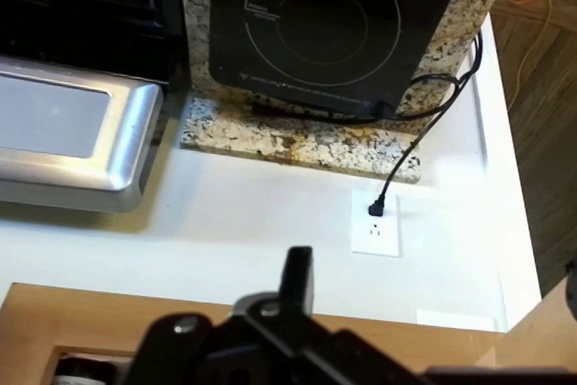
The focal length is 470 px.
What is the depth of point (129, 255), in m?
0.678
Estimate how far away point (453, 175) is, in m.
0.887
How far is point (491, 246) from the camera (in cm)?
82.7
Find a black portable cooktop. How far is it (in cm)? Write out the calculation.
Position in the image: (318, 48)
Opposite edges: (210, 54), (423, 54)
Size in the image = 423 − 210 = 213 px
Real size ≈ 30.1 cm
Depth = focal length × real size ÷ size in the image = 470 × 30.1 ÷ 213 = 66.4 cm
